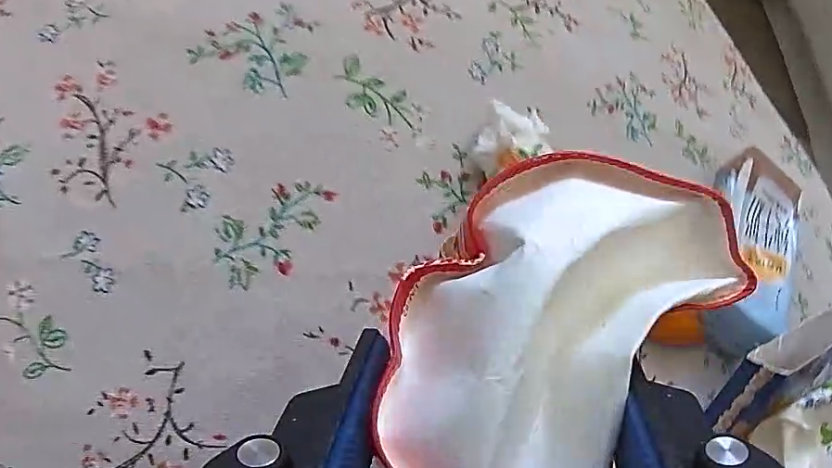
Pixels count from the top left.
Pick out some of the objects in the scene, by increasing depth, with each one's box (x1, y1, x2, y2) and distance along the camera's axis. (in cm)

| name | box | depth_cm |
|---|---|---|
| crumpled white tissue | [467, 99, 553, 177] | 24.2 |
| blue plastic packet | [701, 147, 800, 356] | 31.3 |

